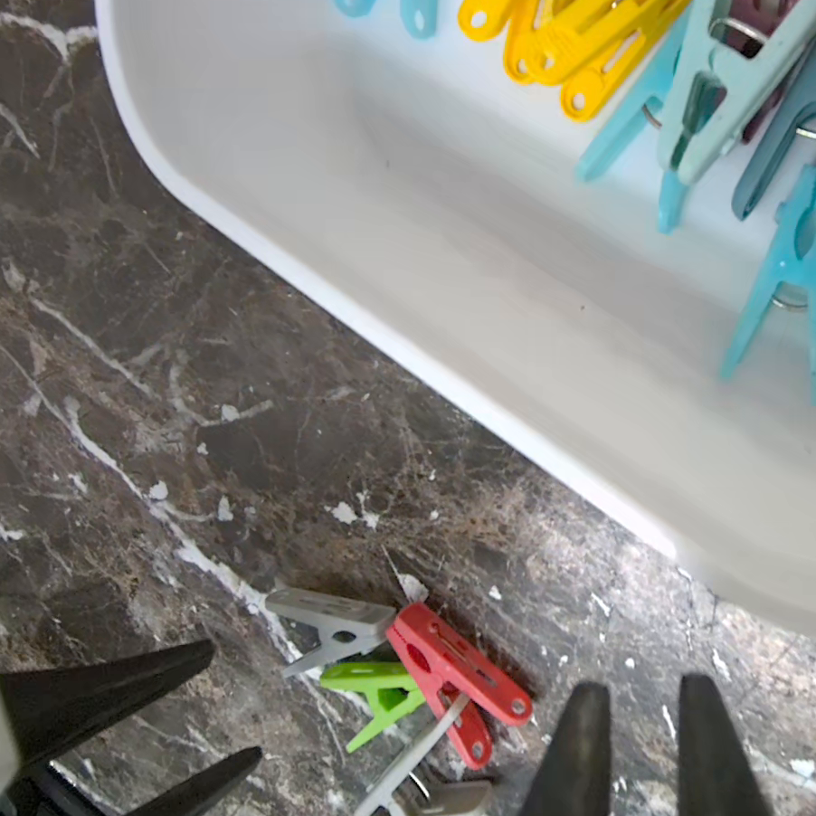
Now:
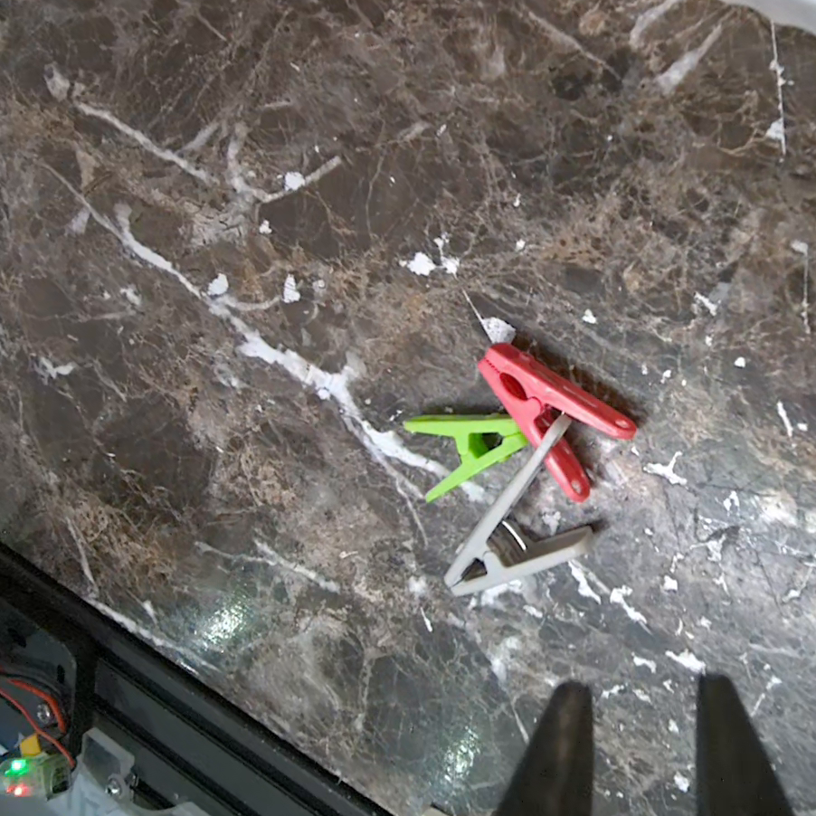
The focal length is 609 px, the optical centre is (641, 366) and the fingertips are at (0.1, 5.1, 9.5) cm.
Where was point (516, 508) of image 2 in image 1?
[424, 760]
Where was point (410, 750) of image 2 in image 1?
out of view
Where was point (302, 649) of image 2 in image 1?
out of view
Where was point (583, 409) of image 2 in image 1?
[480, 692]
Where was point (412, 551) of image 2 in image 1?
[331, 767]
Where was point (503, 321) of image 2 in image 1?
[417, 580]
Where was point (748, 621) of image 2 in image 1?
out of view
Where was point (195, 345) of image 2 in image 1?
[136, 539]
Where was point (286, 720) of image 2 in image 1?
out of view
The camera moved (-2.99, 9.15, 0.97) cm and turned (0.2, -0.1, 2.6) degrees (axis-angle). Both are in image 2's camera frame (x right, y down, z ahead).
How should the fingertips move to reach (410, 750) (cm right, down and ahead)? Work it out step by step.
Same point in image 1: out of view, so can't triangulate
Estimated depth ~ 25.4 cm
Right of the camera ~ -9.7 cm
Down from the camera ~ 15.0 cm
From the fingertips = (right, down, depth) - fingertips = (-9.7, 15.0, 25.4) - (0.1, 5.1, 9.5) = (-9.8, 9.9, 15.9) cm
Between the fingers? no
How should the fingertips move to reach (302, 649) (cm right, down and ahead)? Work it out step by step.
Same point in image 1: out of view, so can't triangulate
Estimated depth ~ 26.6 cm
Right of the camera ~ -14.9 cm
Down from the camera ~ 11.6 cm
From the fingertips = (right, down, depth) - fingertips = (-14.9, 11.6, 26.6) - (0.1, 5.1, 9.5) = (-15.0, 6.5, 17.1) cm
Between the fingers? no
